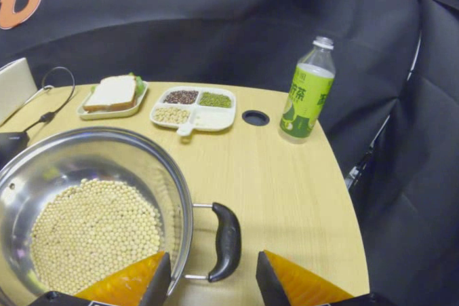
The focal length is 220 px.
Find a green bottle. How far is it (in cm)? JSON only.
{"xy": [316, 69], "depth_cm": 26.0}
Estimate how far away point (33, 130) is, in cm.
37.1
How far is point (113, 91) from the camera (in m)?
0.407
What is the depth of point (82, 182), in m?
0.280
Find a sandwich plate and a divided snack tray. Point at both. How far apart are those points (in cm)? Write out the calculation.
Sandwich plate: pixel (129, 111), depth ≈ 39.6 cm
Divided snack tray: pixel (210, 118), depth ≈ 38.9 cm
Difference in the image plane ≈ 16.4 cm
Depth difference = 39.6 - 38.9 = 0.7 cm
Distance = sqrt(difference in the image plane^2 + depth difference^2) = sqrt(16.4^2 + 0.7^2) = 16.4 cm
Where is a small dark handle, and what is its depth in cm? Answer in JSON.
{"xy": [228, 237], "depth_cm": 16.5}
